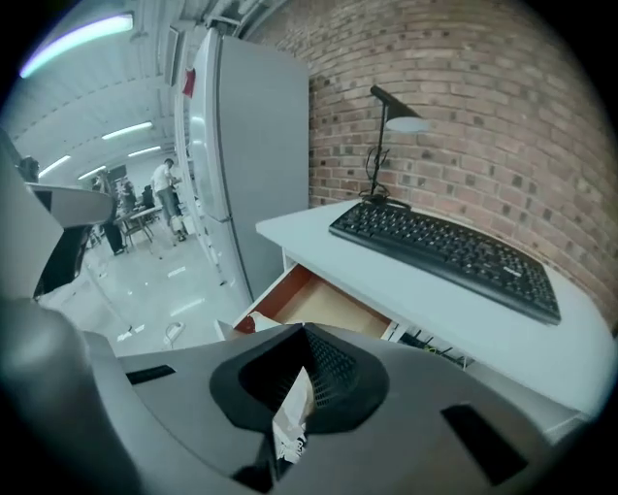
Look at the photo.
depth of pixel (188, 154)
(Unit: m)
0.682

How far is pixel (277, 225) from me, looking through this camera (m)?
0.326

Pixel (221, 313) nearer to the lens than pixel (426, 145)?
No.

Tell me which of pixel (213, 309) and pixel (197, 330) sits nearer to the lens.
pixel (197, 330)

Depth estimate for pixel (368, 326), please. (Unit: m)
0.337

